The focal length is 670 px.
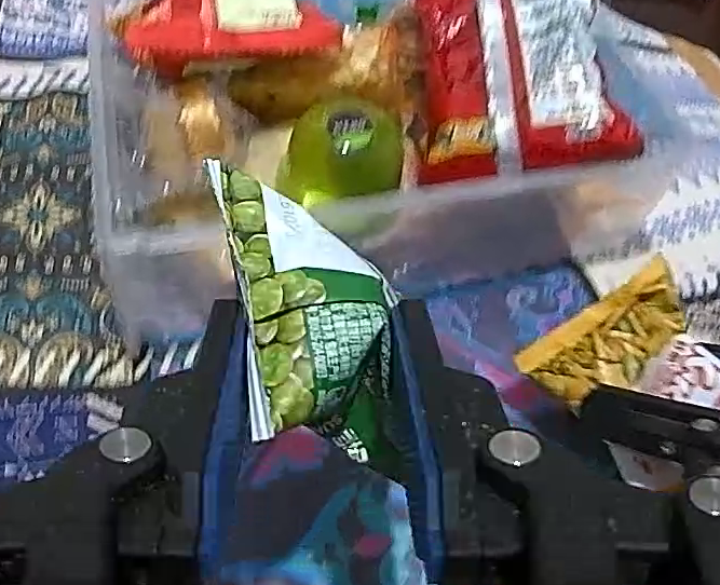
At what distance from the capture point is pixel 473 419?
0.095 m

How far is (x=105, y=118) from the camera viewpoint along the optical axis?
0.715 feet

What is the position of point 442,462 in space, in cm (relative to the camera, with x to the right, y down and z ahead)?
(1.1, 2.3, 8.6)

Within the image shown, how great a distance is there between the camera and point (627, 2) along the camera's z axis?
1891 millimetres

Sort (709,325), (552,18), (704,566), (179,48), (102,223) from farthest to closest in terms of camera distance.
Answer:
(709,325)
(552,18)
(179,48)
(102,223)
(704,566)

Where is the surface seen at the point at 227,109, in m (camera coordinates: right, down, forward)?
(-0.049, -0.066, 0.233)

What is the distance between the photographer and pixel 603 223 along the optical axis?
29.4 cm

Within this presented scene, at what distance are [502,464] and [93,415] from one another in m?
0.188

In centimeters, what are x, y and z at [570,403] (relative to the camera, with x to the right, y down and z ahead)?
(7.6, 4.3, 23.3)

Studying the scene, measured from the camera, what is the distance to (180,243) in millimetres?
203

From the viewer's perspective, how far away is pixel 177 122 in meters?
0.216

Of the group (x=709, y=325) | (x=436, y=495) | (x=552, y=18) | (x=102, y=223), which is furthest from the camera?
(x=709, y=325)

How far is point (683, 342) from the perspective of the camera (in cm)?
22.8

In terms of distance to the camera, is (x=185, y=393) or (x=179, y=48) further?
(x=179, y=48)

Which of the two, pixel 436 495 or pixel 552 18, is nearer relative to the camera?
pixel 436 495

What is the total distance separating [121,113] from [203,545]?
192 mm

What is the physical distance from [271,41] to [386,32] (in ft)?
0.180

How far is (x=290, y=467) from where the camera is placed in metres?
0.227

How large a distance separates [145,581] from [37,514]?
0.048ft

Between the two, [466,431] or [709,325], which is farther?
[709,325]

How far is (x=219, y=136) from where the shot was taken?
0.720ft

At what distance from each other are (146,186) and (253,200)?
111 mm

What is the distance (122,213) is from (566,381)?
0.165 m
